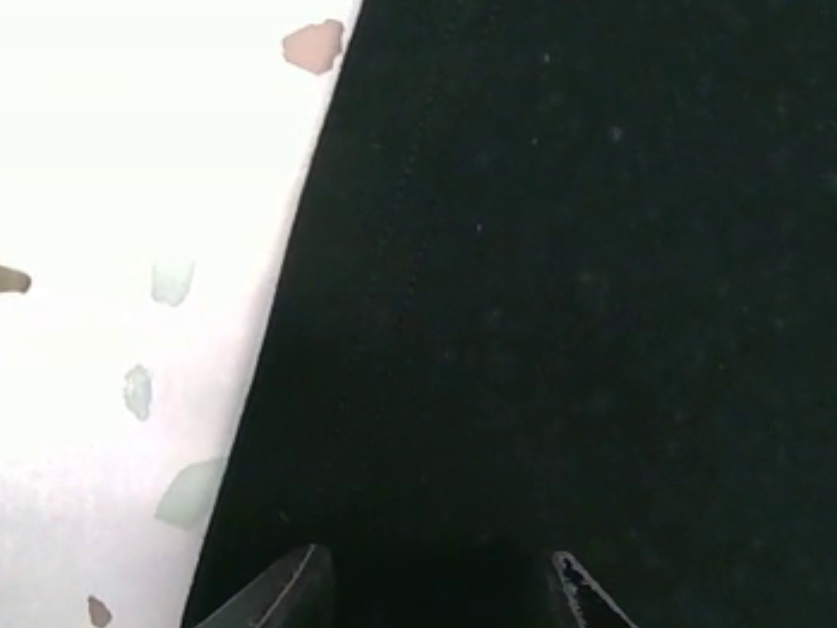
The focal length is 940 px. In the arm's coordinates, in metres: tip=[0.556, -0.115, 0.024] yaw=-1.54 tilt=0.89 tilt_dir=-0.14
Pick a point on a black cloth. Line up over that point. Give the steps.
Black cloth: pixel (763, 252)
Spot straight below the gripper: (423, 562)
Gap right in the image ≈ 0.062 m
Gap up in the image ≈ 0.054 m
Image right, in the arm's axes = (cos(yaw), sin(yaw)) = (cos(-1.54), sin(-1.54)) = (0.031, -1.000)
Image up, in the arm's axes = (-sin(yaw), cos(yaw)) = (1.000, 0.031)
Move = gap right × image right + gap up × image up = 0.062 × (0.031, -1.000) + 0.054 × (1.000, 0.031) = (0.056, -0.060) m
Goal = tip + move = (0.556, -0.115) + (0.056, -0.060) = (0.612, -0.175) m
Length of the move = √(0.056² + (-0.060)²) = 0.082 m
Lined up before moving (within 0.02 m)? 0.082 ≥ 0.02, so no
